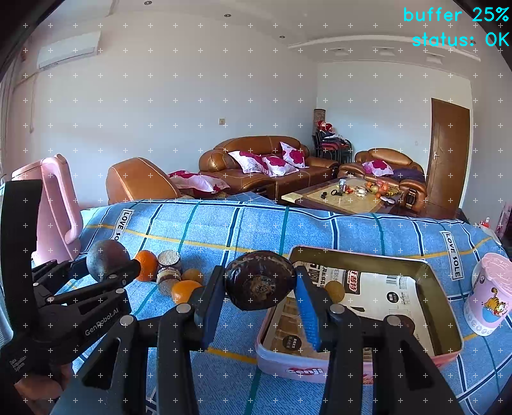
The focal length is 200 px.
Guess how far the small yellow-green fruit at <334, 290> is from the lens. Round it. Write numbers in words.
Twenty centimetres

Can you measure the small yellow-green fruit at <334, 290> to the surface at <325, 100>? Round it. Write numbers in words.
Four hundred sixty-one centimetres

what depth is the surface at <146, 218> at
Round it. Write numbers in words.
Thirty-three centimetres

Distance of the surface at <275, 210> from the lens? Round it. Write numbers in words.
Thirty-two centimetres

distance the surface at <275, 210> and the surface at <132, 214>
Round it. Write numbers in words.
Twenty-eight centimetres

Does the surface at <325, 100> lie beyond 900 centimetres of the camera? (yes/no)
No

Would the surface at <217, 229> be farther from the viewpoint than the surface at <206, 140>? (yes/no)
No

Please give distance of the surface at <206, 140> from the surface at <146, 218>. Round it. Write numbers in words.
Two hundred thirty-eight centimetres

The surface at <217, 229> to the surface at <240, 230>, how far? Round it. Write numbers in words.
Four centimetres

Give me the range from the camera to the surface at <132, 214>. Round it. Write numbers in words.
Thirty-four centimetres

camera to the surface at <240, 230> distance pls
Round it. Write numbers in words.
Thirty centimetres

